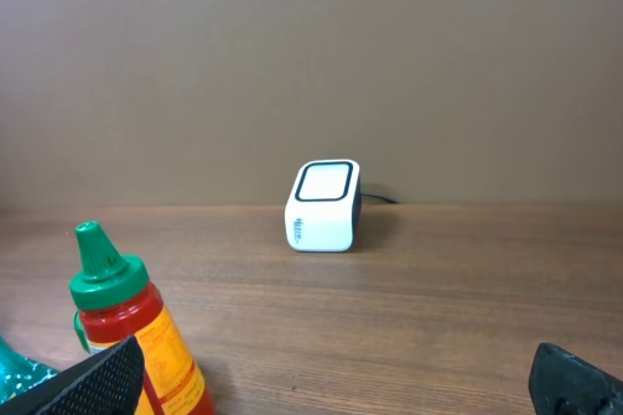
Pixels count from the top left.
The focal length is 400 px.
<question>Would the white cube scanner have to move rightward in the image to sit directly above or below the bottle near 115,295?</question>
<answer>no</answer>
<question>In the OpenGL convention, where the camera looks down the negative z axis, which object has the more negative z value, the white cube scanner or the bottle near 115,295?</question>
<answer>the white cube scanner</answer>
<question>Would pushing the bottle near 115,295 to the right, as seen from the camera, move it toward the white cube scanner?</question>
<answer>yes</answer>
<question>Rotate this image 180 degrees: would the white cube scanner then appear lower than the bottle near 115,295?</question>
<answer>yes</answer>
